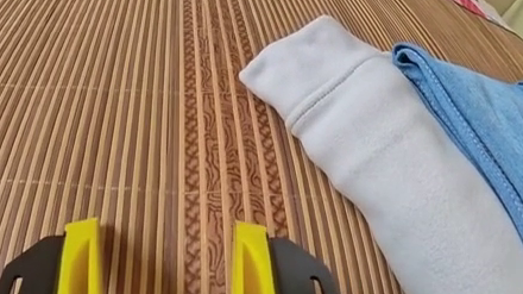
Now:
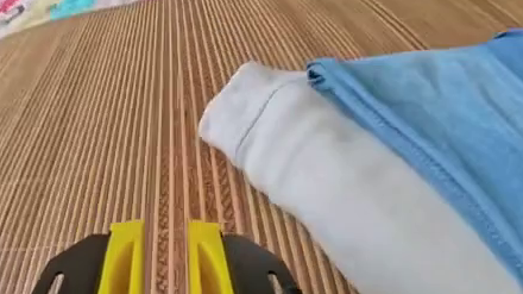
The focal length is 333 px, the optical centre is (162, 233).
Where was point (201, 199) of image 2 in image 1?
[241, 158]
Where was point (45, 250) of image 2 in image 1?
[20, 186]
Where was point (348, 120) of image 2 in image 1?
[437, 124]
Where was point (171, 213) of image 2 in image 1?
[203, 168]
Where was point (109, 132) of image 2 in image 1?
[116, 46]
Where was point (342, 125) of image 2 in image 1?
[435, 127]
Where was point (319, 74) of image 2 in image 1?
[412, 60]
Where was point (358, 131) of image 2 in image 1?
[447, 139]
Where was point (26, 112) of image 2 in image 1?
[1, 1]
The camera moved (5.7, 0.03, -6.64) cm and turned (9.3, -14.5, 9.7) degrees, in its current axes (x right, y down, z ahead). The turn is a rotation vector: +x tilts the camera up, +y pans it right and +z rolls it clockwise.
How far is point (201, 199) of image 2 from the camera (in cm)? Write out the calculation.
Match in image 1: (241, 158)
Lens distortion: small
Without the rotation = (241, 158) rotated by (-9.3, 14.5, -9.7) degrees = (323, 189)
Parallax in x = 323 - 201 = 122 px
Pixels from centre = 323 - 162 = 161 px
Depth = (focal length × move right - pixels from centre × move ahead) / parallax = (333 × 5.7 - 161 × (-6.64)) / 122 = (1898.1 - (-1069.04)) / 122 = 2967.14 / 122 = 24.3 cm
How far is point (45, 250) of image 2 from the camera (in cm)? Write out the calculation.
Match in image 1: (20, 186)
Lens distortion: too large to triangulate
Depth ≈ 24.4 cm
